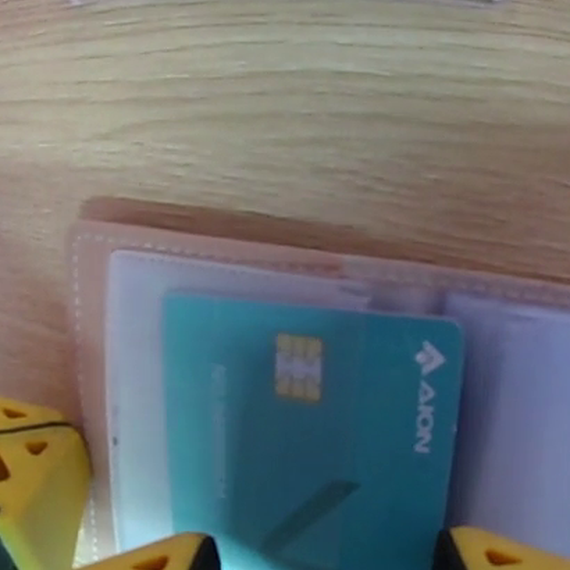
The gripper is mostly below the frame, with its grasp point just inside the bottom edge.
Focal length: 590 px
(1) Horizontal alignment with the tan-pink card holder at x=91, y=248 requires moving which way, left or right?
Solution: Left, I think.
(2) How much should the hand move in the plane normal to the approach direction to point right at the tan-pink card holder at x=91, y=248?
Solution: Move the gripper 0.051 meters left and 0.034 meters up.
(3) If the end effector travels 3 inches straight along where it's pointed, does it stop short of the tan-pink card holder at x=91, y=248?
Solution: No.
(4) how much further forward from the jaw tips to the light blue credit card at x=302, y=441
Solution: 0.018 meters forward.
